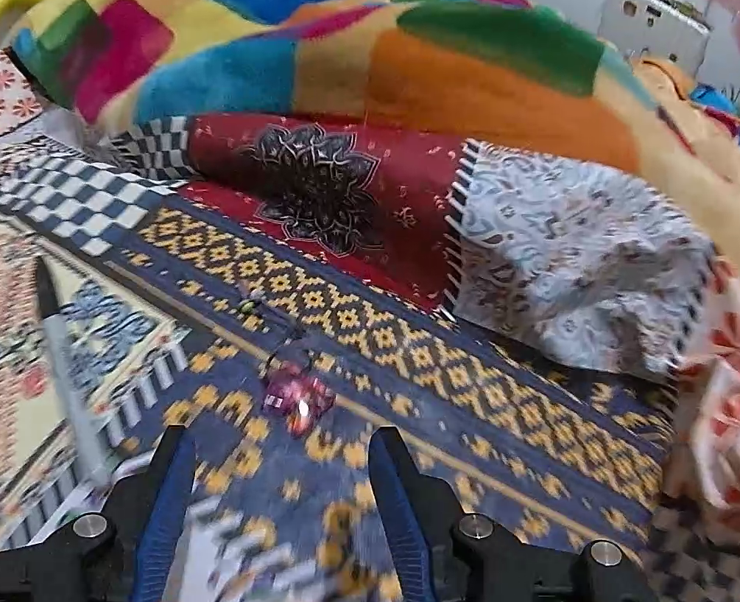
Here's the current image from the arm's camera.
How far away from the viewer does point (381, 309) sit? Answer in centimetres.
20.4 centimeters
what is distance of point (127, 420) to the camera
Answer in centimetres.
15.2 centimeters
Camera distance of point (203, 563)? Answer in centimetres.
12.5 centimeters
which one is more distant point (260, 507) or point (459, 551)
Point (260, 507)
